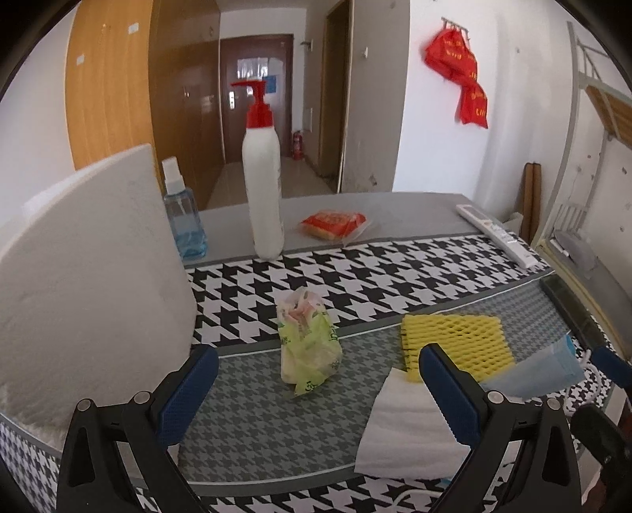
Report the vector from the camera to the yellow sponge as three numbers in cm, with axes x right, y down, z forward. (13.8, 5.9, 17.9)
